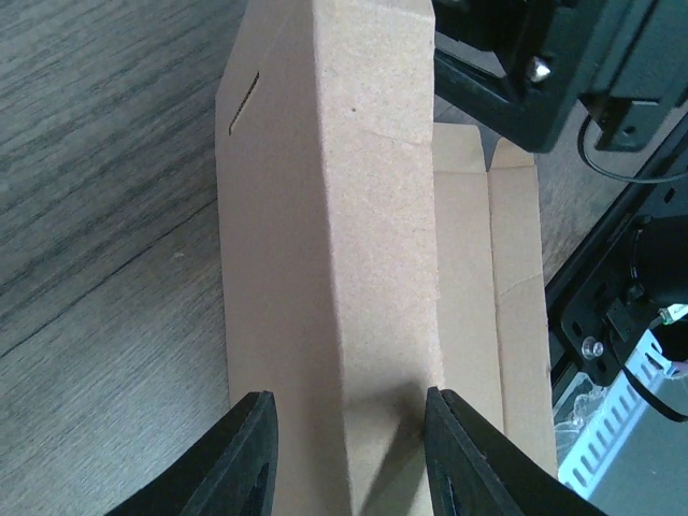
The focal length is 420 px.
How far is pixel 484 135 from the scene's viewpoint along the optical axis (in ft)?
0.88

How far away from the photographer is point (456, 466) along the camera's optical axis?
0.07m

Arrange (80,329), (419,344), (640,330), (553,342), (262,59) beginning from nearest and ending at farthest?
(419,344), (262,59), (80,329), (553,342), (640,330)

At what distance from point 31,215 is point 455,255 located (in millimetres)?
212

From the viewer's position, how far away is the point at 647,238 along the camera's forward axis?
0.29 m

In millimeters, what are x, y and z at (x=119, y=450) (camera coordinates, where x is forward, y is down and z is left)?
(183, 83, 101)

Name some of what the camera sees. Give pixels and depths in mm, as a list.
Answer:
- folded cardboard ridge (376, 215): 87 mm

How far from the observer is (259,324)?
141mm

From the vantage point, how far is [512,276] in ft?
0.88

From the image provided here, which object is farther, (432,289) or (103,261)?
(103,261)

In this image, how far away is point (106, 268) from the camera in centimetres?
18.4

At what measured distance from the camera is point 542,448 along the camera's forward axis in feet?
0.88

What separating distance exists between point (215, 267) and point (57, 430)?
0.09m

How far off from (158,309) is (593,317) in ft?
0.90

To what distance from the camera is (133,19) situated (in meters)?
0.19

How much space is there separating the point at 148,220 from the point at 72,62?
75 mm

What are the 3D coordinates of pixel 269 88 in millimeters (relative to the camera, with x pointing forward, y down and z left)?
(112, -46, 21)

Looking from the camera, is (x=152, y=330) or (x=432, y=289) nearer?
(x=432, y=289)
